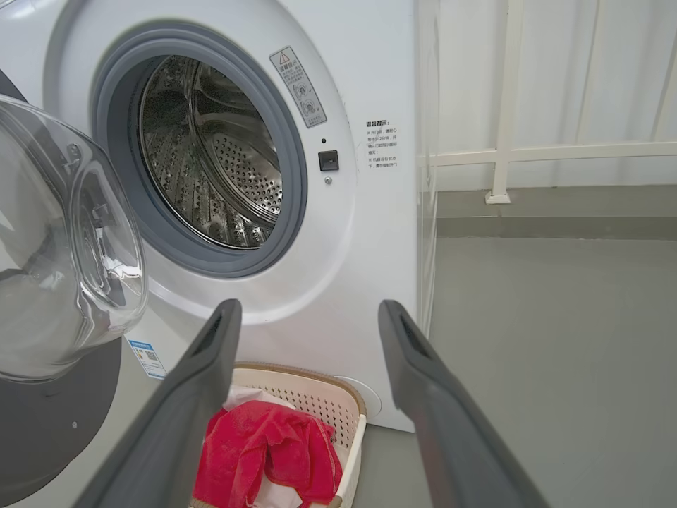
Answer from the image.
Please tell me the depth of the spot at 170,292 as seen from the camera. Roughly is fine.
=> From the lens, the spot at 170,292 is about 58 centimetres away.
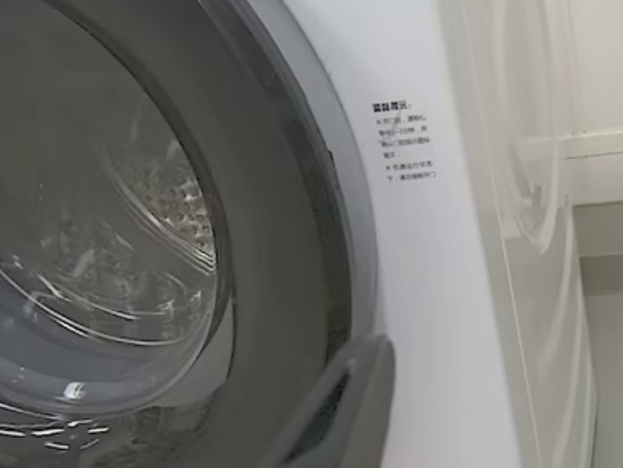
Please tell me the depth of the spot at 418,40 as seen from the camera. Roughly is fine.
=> From the lens, the spot at 418,40 is about 43 centimetres away.
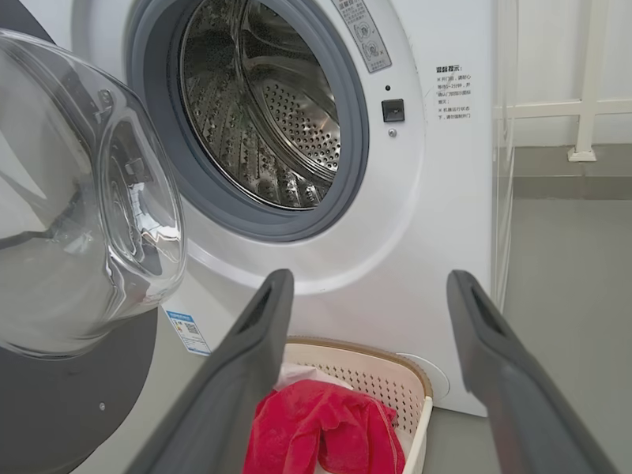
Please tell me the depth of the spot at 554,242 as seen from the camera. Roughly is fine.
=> From the lens, the spot at 554,242 is about 88 centimetres away.
